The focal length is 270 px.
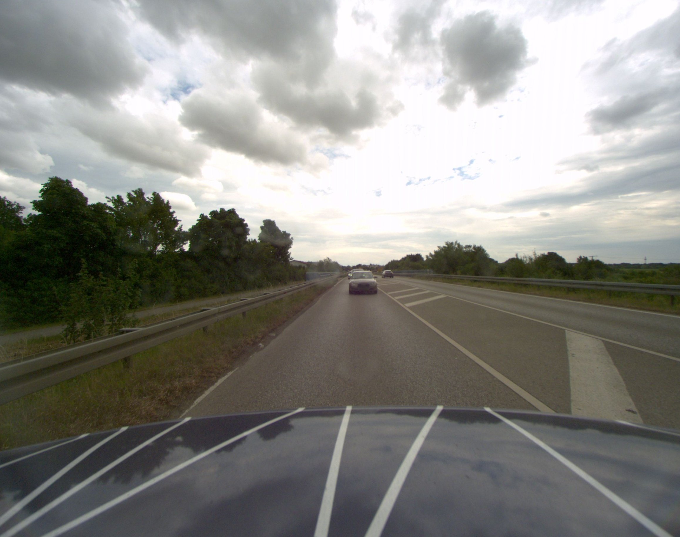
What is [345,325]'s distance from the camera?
7882 mm

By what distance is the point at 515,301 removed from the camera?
11.3 metres

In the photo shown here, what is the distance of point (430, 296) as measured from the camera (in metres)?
14.4

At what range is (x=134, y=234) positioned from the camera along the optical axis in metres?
18.0

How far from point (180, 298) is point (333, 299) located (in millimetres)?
11414

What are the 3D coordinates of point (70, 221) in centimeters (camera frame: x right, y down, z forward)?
(-1360, -238, 1412)

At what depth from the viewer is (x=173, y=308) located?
16155 millimetres

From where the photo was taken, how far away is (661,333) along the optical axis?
5.65 metres

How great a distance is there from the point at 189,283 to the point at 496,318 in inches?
781

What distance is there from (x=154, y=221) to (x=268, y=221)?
43.4 ft

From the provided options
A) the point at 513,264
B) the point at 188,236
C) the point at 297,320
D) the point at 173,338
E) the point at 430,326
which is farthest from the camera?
the point at 188,236

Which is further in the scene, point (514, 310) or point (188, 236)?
point (188, 236)

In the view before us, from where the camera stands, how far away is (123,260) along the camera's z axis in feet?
53.7

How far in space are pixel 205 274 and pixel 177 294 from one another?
2932 mm

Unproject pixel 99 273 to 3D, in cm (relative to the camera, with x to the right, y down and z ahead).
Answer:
(-1364, 28, 1581)

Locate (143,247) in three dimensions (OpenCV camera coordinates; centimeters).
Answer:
(-1321, -137, 1869)

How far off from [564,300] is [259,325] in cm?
1220

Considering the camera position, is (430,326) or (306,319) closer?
(430,326)

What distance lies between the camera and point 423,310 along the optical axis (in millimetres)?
9978

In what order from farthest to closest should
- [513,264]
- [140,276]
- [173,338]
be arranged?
[513,264]
[140,276]
[173,338]

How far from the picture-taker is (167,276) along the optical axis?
18.4 m

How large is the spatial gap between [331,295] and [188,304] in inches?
372

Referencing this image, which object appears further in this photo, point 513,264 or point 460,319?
point 513,264
